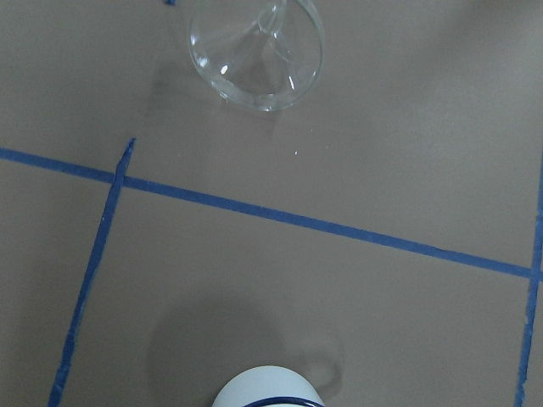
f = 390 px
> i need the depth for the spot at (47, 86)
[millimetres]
351
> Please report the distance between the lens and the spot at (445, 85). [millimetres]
391
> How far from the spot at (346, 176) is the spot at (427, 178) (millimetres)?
79
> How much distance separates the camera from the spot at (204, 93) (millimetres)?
365
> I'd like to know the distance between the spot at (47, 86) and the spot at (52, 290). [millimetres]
180
